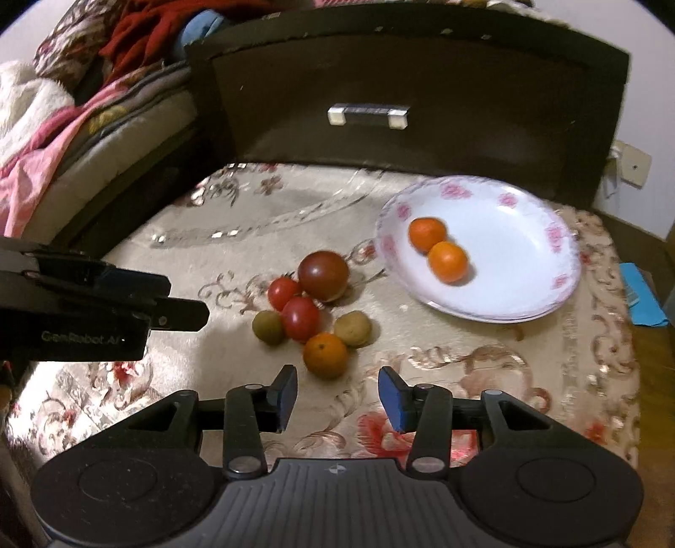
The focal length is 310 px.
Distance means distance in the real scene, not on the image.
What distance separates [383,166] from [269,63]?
198mm

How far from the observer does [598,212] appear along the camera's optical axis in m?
0.285

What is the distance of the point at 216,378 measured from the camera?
0.227 metres

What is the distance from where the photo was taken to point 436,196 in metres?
0.297

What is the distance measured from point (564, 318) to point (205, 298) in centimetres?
32.3

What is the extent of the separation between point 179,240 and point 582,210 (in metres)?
0.485

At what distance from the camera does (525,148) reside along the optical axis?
0.261m

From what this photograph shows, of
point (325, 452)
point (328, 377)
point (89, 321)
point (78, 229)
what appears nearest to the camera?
point (89, 321)

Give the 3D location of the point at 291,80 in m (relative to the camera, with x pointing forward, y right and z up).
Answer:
(0.311, -0.058, 0.263)

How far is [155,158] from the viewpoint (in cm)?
37.8

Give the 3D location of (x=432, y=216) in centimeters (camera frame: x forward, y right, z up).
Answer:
(29.3, 9.2, 8.0)

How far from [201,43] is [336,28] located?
203mm

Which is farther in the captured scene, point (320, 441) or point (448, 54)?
point (448, 54)

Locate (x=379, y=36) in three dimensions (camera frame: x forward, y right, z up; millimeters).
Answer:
(234, 41, 265)

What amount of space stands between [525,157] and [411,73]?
0.149 m

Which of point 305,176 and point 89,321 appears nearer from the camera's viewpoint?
point 89,321

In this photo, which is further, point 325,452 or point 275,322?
point 275,322

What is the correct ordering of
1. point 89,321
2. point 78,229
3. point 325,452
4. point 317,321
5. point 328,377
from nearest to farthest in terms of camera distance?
point 89,321 → point 325,452 → point 328,377 → point 317,321 → point 78,229

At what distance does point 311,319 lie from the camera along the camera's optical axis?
0.228m

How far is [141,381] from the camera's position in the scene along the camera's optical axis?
23.0 cm

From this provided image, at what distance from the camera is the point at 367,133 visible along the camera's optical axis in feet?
1.094

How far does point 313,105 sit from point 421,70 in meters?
0.140

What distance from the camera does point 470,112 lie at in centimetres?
26.3
